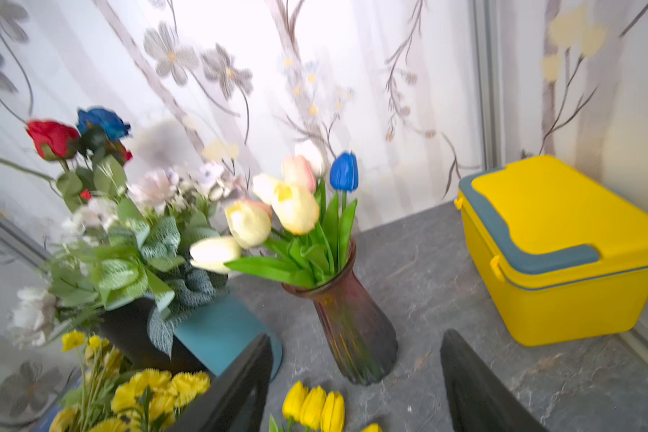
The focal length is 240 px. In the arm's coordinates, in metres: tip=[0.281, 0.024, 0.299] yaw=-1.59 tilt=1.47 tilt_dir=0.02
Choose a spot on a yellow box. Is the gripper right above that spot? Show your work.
Yellow box: pixel (569, 252)
Where the gripper would land: below the picture
Error right in the picture: about 0.186 m
Error up in the picture: about 0.146 m
Picture right, in the arm's axes = (cos(yaw), sin(yaw)) = (cos(-1.59), sin(-1.59)) = (-0.019, -1.000)
Picture up, in the arm's axes = (-sin(yaw), cos(yaw)) = (1.000, -0.019)
Move = error right * picture right + error up * picture up = 0.186 * (-0.019, -1.000) + 0.146 * (1.000, -0.019) = (0.142, -0.189) m
Target = tip + move = (0.281, 0.024) + (0.142, -0.189) = (0.423, -0.165) m
Distance to move = sqrt(0.142^2 + (-0.189)^2) = 0.236 m
Lined up (within 0.02 m)? 0.236 >= 0.02, so no
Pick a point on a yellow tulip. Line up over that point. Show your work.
Yellow tulip: pixel (333, 410)
Where the gripper would land: below the picture
Error right in the picture: about -0.135 m
Error up in the picture: about 0.091 m
Picture right, in the arm's axes = (cos(yaw), sin(yaw)) = (cos(-1.59), sin(-1.59)) = (-0.019, -1.000)
Picture up, in the arm's axes = (-sin(yaw), cos(yaw)) = (1.000, -0.019)
Move = error right * picture right + error up * picture up = -0.135 * (-0.019, -1.000) + 0.091 * (1.000, -0.019) = (0.094, 0.133) m
Target = tip + move = (0.281, 0.024) + (0.094, 0.133) = (0.375, 0.157) m
Distance to move = sqrt(0.094^2 + 0.133^2) = 0.163 m
Lined up before the move (within 0.02 m)? 0.163 >= 0.02, so no
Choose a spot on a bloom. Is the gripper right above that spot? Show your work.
Bloom: pixel (213, 252)
Where the gripper would land: below the picture
Error right in the picture: about -0.146 m
Error up in the picture: about 0.119 m
Picture right, in the arm's axes = (cos(yaw), sin(yaw)) = (cos(-1.59), sin(-1.59)) = (-0.019, -1.000)
Picture up, in the arm's axes = (-sin(yaw), cos(yaw)) = (1.000, -0.019)
Move = error right * picture right + error up * picture up = -0.146 * (-0.019, -1.000) + 0.119 * (1.000, -0.019) = (0.122, 0.144) m
Target = tip + move = (0.281, 0.024) + (0.122, 0.144) = (0.403, 0.168) m
Distance to move = sqrt(0.122^2 + 0.144^2) = 0.189 m
Lined up (within 0.02 m)? 0.189 >= 0.02, so no
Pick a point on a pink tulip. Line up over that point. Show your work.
Pink tulip: pixel (297, 171)
Where the gripper would land: below the picture
Error right in the picture: about -0.061 m
Error up in the picture: about 0.184 m
Picture right, in the arm's axes = (cos(yaw), sin(yaw)) = (cos(-1.59), sin(-1.59)) = (-0.019, -1.000)
Picture up, in the arm's axes = (-sin(yaw), cos(yaw)) = (1.000, -0.019)
Move = error right * picture right + error up * picture up = -0.061 * (-0.019, -1.000) + 0.184 * (1.000, -0.019) = (0.185, 0.058) m
Target = tip + move = (0.281, 0.024) + (0.185, 0.058) = (0.466, 0.082) m
Distance to move = sqrt(0.185^2 + 0.058^2) = 0.194 m
Lined up before the move (within 0.02 m)? 0.194 >= 0.02, so no
